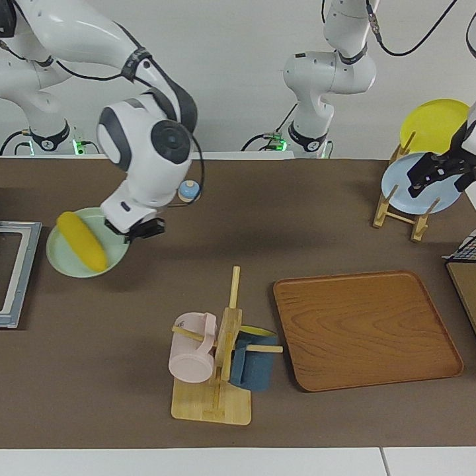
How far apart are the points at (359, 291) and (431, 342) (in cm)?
18.2
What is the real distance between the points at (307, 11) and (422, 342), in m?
1.229
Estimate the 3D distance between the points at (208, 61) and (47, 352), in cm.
130.5
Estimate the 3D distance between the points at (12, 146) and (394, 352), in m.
1.341
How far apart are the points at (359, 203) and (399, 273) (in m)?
0.232
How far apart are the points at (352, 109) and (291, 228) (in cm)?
107.4
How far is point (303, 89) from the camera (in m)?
1.154
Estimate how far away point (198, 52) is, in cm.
162.1
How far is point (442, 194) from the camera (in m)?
1.049
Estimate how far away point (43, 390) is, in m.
0.842
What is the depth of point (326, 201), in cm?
115.0
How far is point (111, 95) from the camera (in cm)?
176.7
